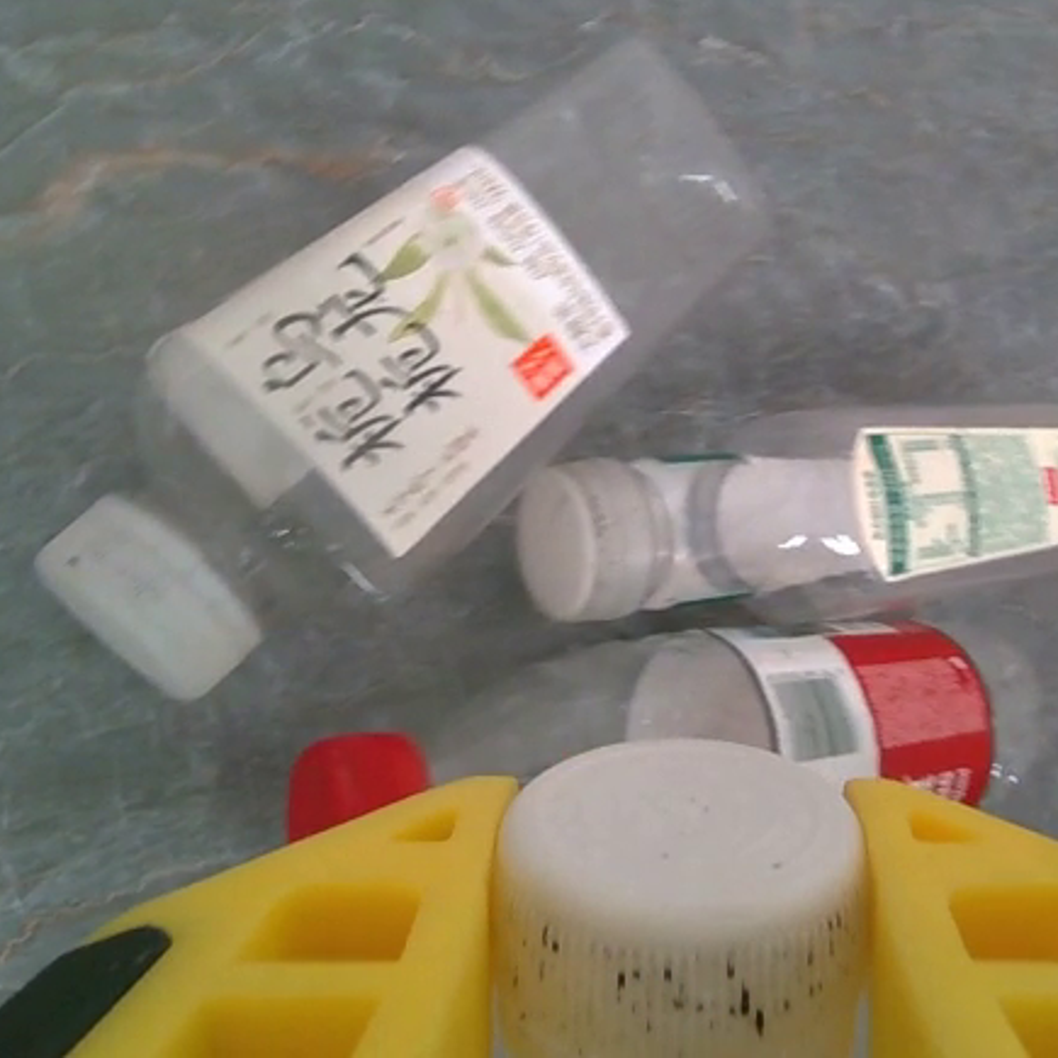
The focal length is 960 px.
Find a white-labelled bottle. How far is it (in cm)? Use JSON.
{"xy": [356, 412], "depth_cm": 18.8}
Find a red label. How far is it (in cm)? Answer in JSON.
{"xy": [925, 691], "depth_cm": 27.0}
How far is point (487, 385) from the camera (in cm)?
20.6
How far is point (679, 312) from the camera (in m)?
0.248
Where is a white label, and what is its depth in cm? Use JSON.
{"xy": [417, 341], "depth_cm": 19.9}
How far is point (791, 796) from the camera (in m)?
0.085
